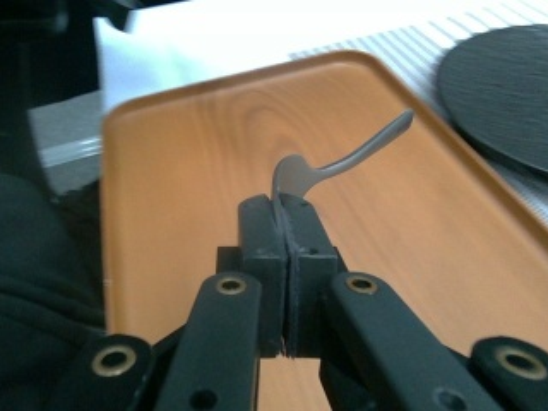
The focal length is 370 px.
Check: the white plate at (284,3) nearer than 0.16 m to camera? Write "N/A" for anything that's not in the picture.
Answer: N/A
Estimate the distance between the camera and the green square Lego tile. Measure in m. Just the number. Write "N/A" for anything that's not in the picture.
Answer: N/A
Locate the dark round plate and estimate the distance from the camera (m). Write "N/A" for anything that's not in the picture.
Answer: (536,103), 0.319 m
